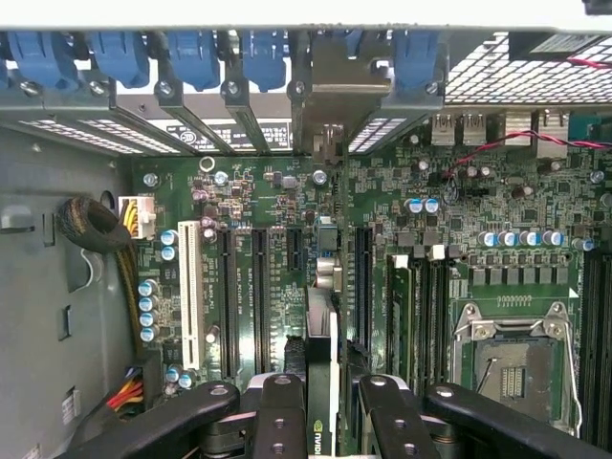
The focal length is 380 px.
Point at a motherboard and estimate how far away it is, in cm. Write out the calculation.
Location: (451, 265)
Edge pixels: (138, 250), (584, 291)
Apparent size = √((584 − 138)² + (291 − 250)²) = 448 px
Actual size ≈ 27.7 cm
Depth = focal length × actual size ÷ apparent size = 380 × 27.7 ÷ 448 = 23.5 cm
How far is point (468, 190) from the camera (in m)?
0.22
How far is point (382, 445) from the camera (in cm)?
7.4
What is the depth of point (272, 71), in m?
0.10
